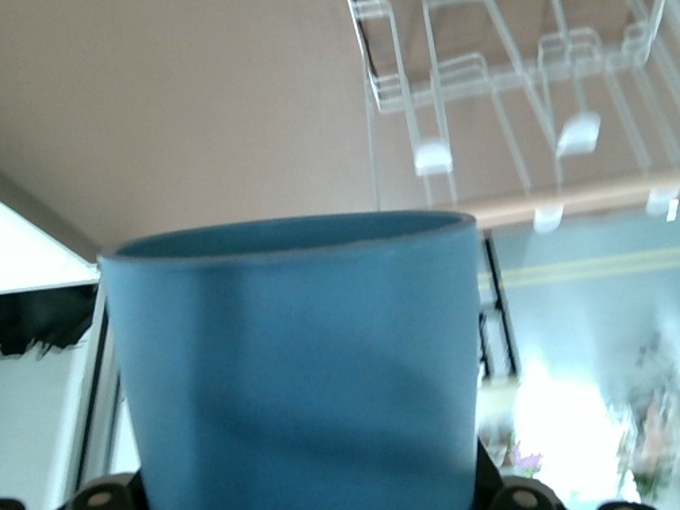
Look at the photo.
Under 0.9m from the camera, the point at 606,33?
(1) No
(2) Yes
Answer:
(2)
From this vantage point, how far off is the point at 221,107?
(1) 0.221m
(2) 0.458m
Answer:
(2)
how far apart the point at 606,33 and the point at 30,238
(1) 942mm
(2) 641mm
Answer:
(2)
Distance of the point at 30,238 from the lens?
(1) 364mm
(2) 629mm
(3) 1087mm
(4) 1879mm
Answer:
(2)
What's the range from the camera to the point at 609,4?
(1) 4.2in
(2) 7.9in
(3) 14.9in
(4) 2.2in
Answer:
(3)
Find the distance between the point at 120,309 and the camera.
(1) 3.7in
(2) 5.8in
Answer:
(1)
